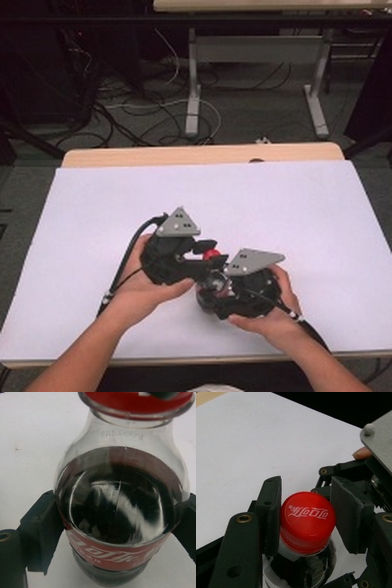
Prompt: how far the small cola bottle near (119, 506) from point (136, 510)
Give it in cm. Reply in plain English.
Response: roughly 0.7cm

Prompt: How far away does point (156, 447) sit from the point where this was shot? Give it in cm. Reply in plain English.
Response: 6.6cm, roughly.

Prompt: In this picture, how far from the camera is the small cola bottle near (119, 506)? Give it in cm. Reply in plain English.
Response: Somewhere near 7.1cm.

Prompt: Between point (156, 447) and point (67, 555), how far is it? Give it in cm. Reply in plain English.
Response: About 14.5cm.

